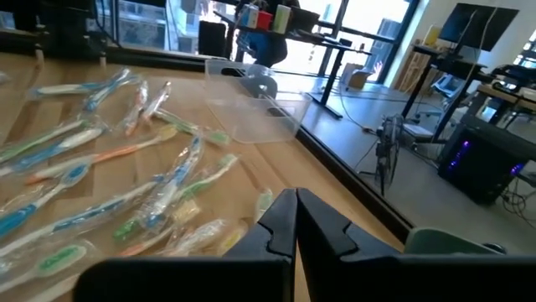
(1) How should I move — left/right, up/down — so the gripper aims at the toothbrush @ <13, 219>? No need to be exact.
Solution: left 9 in and down 3 in
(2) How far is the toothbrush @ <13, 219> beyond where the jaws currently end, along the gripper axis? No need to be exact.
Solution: about 4 in
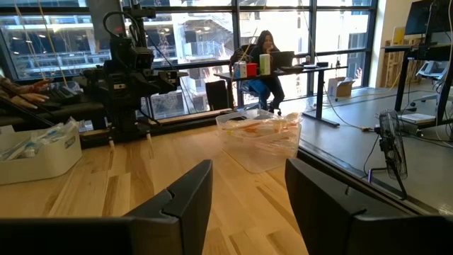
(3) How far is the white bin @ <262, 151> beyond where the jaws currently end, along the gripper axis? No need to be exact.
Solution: about 13 in
